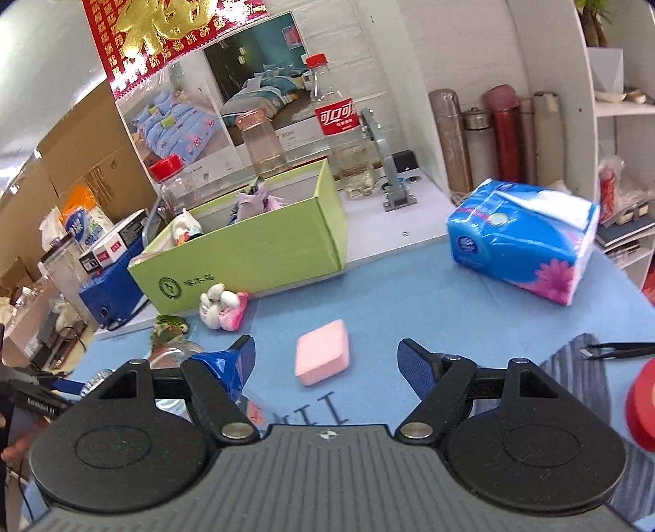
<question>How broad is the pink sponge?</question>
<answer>5.0 centimeters wide.</answer>
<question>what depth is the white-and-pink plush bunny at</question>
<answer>Maybe 34.3 centimeters.</answer>
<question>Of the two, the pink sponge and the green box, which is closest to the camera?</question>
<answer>That's the pink sponge.</answer>
